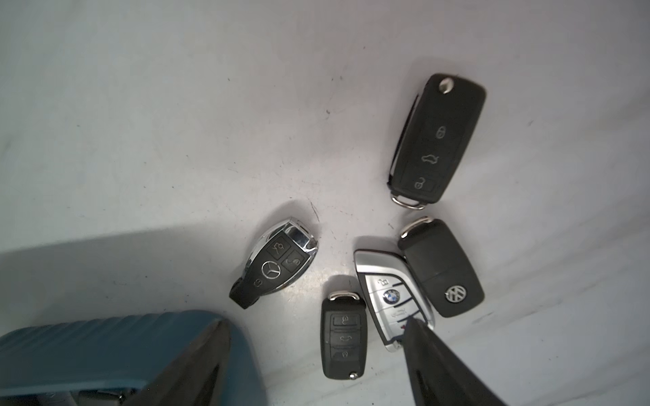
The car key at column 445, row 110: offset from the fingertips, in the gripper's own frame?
right 6.5 cm, then up 7.5 cm, then forward 6.3 cm

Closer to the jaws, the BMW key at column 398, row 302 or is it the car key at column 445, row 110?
BMW key

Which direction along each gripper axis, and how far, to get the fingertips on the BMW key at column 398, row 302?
right 5.3 cm, then down 3.6 cm, then forward 4.7 cm

